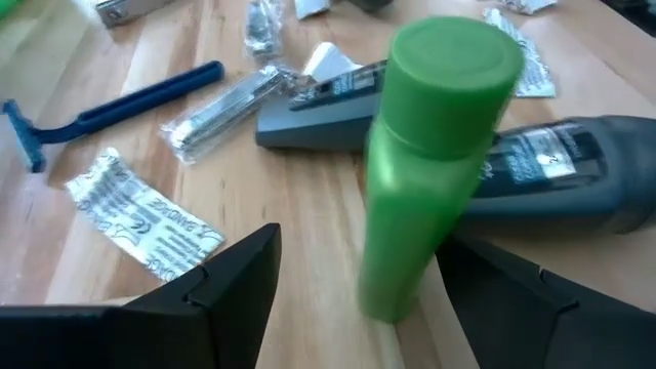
Operator: If the image were rotated 180 degrees, which side of the blue razor at [98, 118] would the green bottle at [456, 59] be on, right or left?
Robot: left
Operator: Which vertical edge of the picture, left or right, is nearest to the blue razor at [98, 118]?
Robot: left
